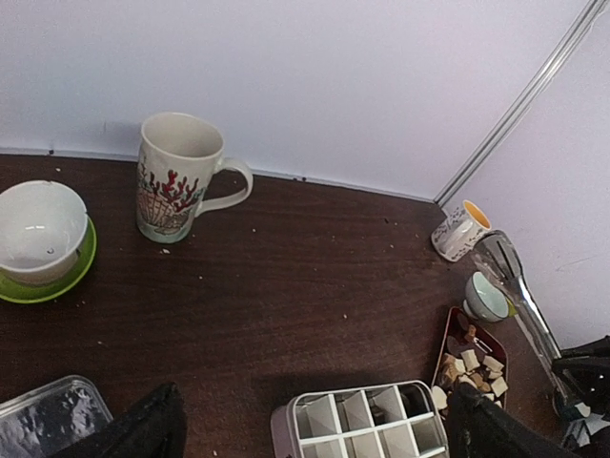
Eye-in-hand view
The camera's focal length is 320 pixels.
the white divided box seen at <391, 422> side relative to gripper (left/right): right
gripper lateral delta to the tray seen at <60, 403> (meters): 0.222 left
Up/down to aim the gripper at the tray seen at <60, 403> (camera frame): down
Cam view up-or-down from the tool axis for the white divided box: down
